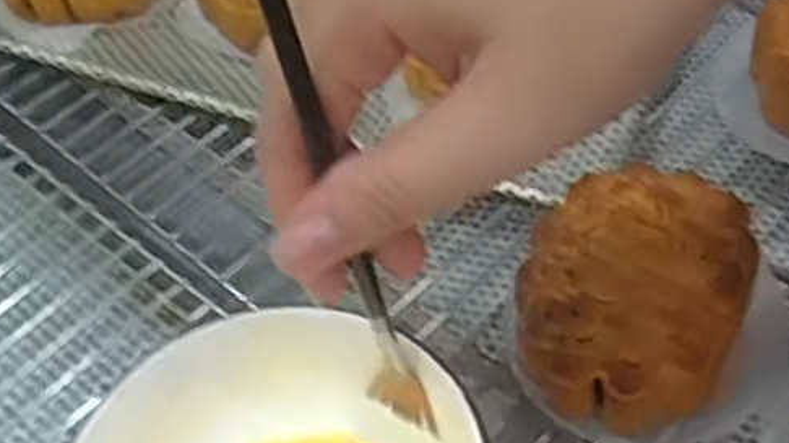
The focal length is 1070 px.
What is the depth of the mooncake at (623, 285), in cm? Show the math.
Edges: (637, 165), (637, 437)
True size ≈ 8.9 cm
Size in pixels = 437 - 165 = 272 px
Distance from the camera = focal length * true size / size in pixels = 1070 * 8.9 / 272 = 35.0 cm
